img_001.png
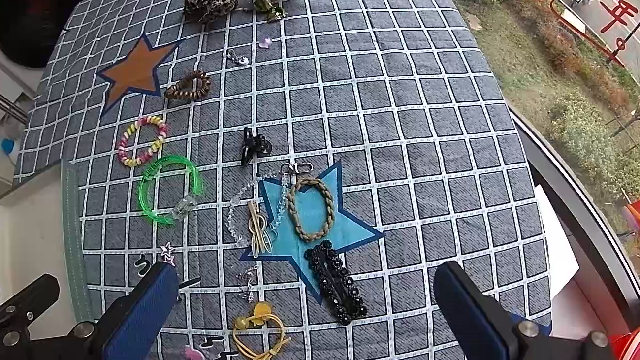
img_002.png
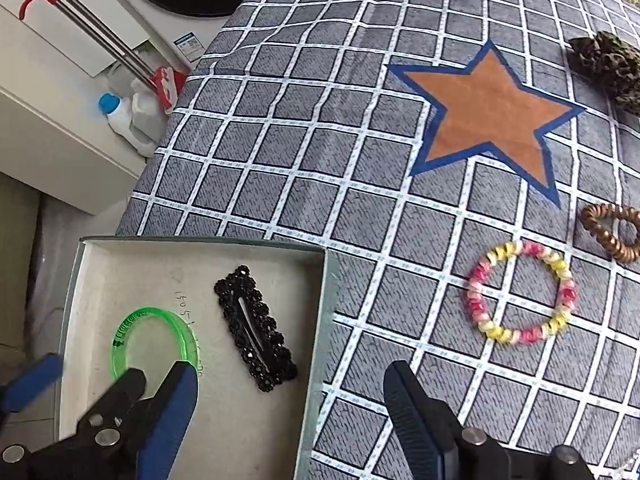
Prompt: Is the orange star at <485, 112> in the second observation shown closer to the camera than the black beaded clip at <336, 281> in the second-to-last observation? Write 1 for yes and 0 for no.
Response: 1

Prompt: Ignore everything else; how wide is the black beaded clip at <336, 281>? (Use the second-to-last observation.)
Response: 0.032 m.

